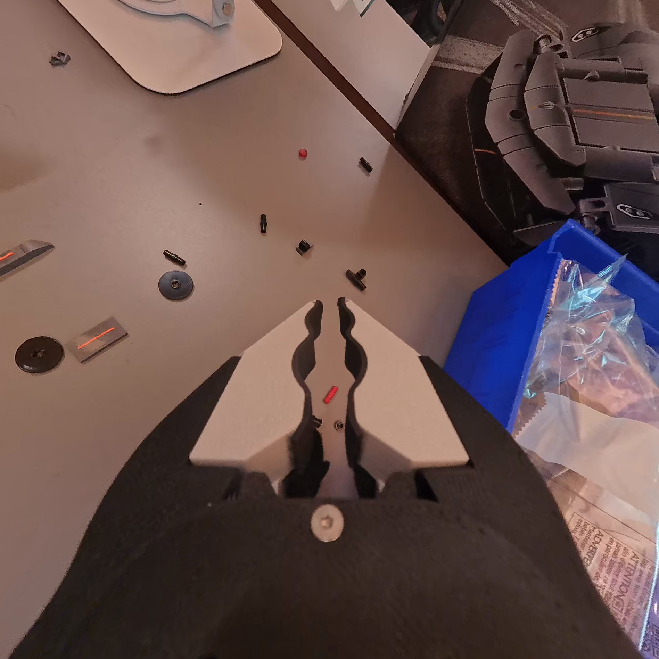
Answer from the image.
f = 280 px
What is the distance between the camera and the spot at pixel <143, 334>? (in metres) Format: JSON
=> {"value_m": 0.203}
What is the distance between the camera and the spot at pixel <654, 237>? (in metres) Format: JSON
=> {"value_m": 0.218}
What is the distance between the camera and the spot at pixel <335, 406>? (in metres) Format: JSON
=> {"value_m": 0.227}
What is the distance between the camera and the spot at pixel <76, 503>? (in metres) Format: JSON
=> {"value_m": 0.171}
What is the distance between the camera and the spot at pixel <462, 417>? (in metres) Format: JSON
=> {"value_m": 0.074}
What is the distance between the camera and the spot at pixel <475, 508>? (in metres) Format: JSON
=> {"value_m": 0.055}
